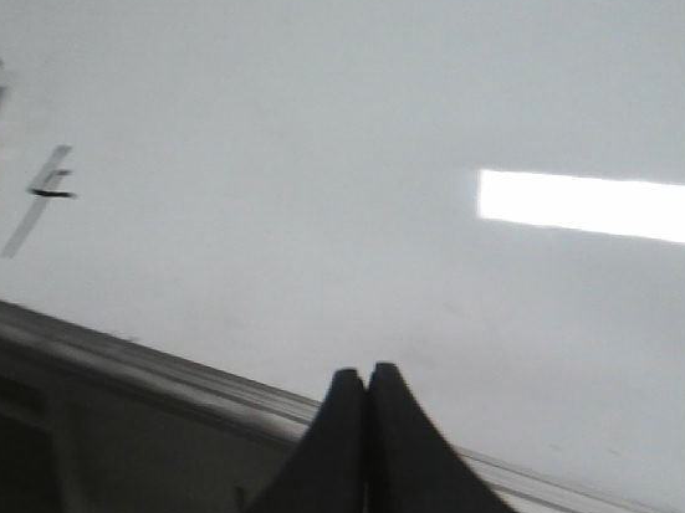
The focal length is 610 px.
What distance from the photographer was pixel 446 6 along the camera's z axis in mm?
338

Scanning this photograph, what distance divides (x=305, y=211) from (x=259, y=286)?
4.5cm

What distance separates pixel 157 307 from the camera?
0.319m

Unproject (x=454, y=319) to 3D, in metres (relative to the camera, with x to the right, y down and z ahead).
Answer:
(0.051, 0.029, 0.276)

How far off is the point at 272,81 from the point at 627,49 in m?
0.190

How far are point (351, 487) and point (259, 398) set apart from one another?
0.213 m

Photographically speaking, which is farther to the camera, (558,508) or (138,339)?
(138,339)

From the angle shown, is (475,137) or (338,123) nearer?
(475,137)

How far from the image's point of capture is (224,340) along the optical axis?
301 millimetres

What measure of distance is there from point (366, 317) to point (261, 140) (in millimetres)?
121

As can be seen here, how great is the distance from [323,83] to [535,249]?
0.152 metres

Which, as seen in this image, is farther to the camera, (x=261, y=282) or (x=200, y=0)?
(x=200, y=0)

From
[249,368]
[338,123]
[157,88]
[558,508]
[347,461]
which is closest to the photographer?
[347,461]

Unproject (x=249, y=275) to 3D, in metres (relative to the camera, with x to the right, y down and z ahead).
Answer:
(-0.047, 0.009, 0.312)

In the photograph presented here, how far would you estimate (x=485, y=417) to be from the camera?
25.6 centimetres

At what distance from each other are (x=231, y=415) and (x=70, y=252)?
14.1cm

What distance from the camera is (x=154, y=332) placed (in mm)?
313

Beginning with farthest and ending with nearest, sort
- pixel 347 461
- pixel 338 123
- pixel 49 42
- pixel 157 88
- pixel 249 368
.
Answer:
1. pixel 49 42
2. pixel 157 88
3. pixel 338 123
4. pixel 249 368
5. pixel 347 461

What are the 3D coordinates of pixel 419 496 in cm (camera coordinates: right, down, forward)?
(0.9, 2.8, 7.3)

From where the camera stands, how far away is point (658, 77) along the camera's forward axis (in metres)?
0.290

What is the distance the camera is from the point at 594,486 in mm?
236

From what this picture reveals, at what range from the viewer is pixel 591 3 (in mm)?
312

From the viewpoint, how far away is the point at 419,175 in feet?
1.008
